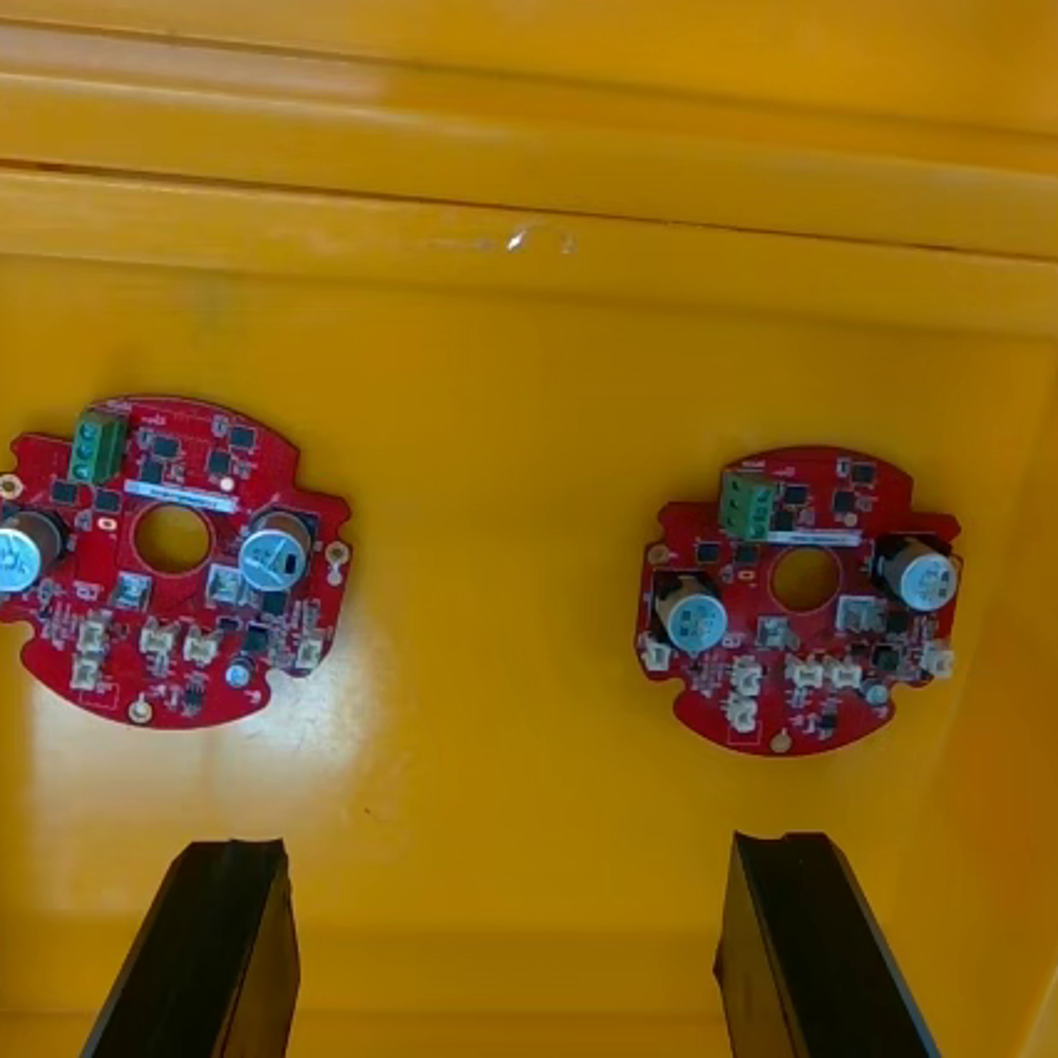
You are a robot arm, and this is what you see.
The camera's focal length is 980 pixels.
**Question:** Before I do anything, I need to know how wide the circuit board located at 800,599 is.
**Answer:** 9 centimeters.

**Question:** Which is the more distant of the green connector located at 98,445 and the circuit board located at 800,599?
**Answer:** The circuit board.

